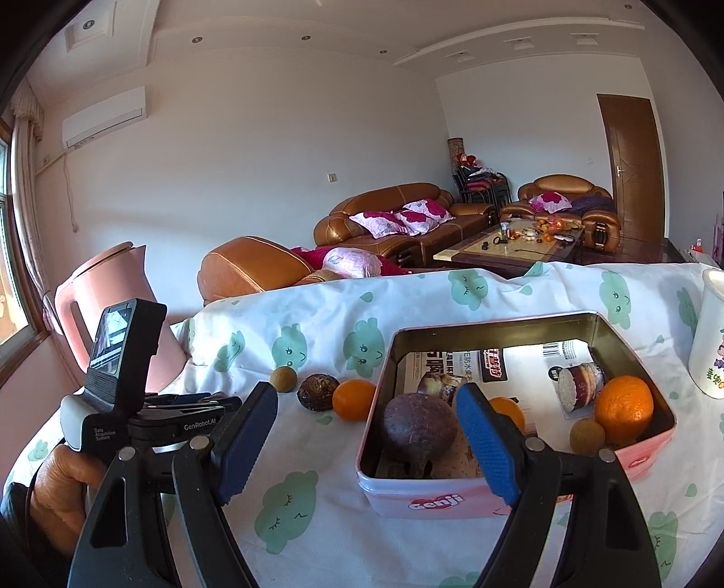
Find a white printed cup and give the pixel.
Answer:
(713, 344)

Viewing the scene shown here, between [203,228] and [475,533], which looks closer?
[475,533]

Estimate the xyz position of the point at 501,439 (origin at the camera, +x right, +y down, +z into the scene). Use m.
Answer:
(0.043, 0.041, 0.074)

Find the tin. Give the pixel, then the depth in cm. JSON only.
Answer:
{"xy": [460, 503], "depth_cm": 11.4}

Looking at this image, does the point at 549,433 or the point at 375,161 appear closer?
the point at 549,433

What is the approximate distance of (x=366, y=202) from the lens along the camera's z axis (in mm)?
2737

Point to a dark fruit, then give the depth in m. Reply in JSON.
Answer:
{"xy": [419, 428], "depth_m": 0.147}

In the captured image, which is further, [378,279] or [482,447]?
[378,279]

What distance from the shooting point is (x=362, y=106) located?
8.953 ft

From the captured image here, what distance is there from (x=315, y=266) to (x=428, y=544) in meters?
1.40

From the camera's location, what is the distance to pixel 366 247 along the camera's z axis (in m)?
2.10

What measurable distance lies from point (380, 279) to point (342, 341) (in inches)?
3.25

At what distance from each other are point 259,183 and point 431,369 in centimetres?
252.6

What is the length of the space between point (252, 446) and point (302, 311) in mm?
252

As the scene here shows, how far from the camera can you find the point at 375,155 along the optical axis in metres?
2.99

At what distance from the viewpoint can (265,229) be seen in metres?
2.35

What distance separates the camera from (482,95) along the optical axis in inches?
121.75

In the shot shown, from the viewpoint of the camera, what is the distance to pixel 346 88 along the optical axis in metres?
2.52

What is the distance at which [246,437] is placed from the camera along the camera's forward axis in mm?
80

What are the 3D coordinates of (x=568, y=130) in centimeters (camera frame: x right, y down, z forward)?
(285.7, -254.2, 248.2)
